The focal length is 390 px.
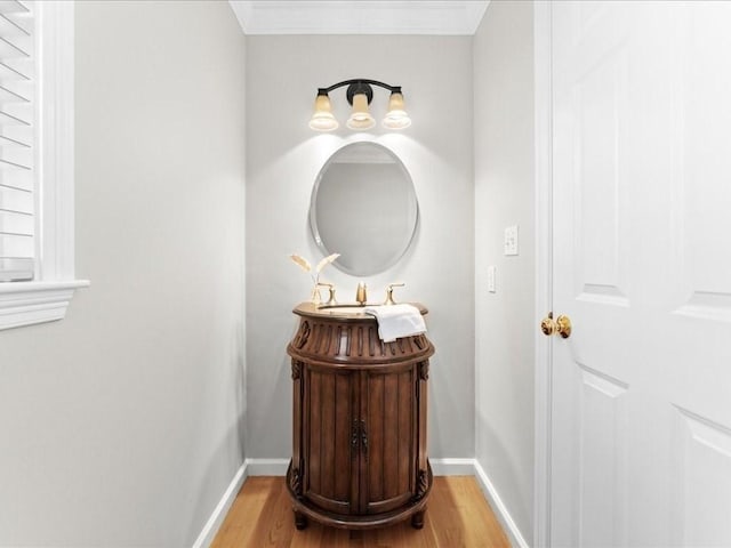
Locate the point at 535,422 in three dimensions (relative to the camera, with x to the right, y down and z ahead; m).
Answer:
(0.61, 0.53, 1.38)

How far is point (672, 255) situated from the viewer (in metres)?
0.83

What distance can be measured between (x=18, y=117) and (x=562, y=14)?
147 cm

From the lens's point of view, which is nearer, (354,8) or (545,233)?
(545,233)

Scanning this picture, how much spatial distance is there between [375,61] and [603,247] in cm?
160

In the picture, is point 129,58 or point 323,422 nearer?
point 129,58

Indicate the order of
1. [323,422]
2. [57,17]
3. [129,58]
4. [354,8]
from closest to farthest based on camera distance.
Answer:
1. [57,17]
2. [129,58]
3. [323,422]
4. [354,8]

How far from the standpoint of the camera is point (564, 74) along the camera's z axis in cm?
122

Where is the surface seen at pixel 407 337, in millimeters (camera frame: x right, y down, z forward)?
(174, 264, 1607)

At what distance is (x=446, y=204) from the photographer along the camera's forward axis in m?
2.10

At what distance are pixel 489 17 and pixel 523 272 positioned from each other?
4.14ft

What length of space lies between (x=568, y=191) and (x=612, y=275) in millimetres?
332

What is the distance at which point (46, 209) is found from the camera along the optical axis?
2.48ft

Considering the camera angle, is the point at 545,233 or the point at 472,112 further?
the point at 472,112

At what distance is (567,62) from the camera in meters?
1.21

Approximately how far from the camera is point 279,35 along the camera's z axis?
2.06 metres

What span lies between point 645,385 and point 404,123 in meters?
1.52

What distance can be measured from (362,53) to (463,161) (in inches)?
31.3

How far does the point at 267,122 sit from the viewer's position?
208 cm

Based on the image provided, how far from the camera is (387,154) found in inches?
81.5

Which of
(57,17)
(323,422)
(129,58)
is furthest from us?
(323,422)

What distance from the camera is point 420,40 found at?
2.07m

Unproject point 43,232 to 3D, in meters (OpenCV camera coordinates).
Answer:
(-0.63, -0.08, 0.76)
